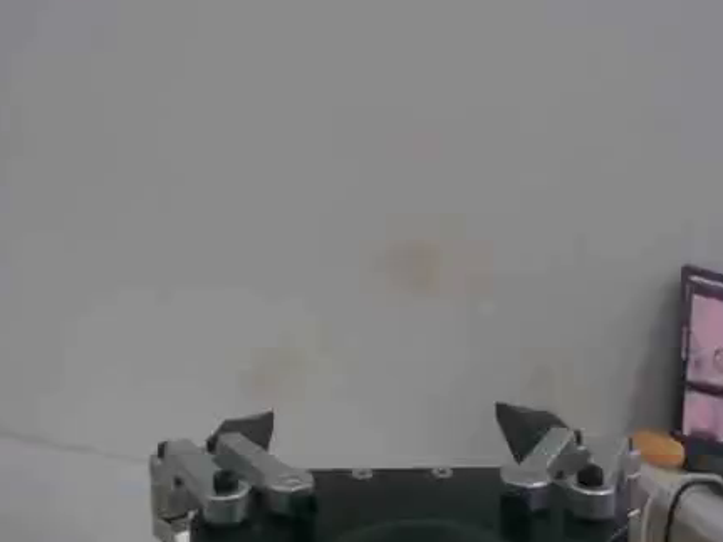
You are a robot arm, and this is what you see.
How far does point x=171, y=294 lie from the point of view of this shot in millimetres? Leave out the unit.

683

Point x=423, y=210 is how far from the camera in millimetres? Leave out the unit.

703

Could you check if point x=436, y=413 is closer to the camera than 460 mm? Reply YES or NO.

NO

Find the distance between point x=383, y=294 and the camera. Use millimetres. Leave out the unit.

706

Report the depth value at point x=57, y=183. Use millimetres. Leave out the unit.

664

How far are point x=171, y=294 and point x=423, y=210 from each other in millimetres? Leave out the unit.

328

